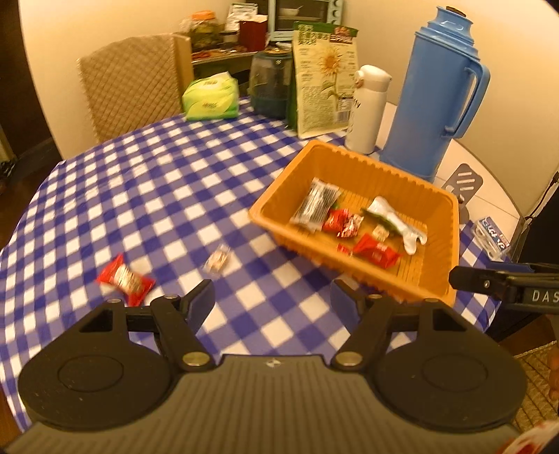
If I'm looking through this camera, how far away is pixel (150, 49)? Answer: About 84.6 cm
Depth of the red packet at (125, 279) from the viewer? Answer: About 28.4 cm
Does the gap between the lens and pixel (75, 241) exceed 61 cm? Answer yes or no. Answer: No
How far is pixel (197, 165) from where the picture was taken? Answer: About 48.5 cm
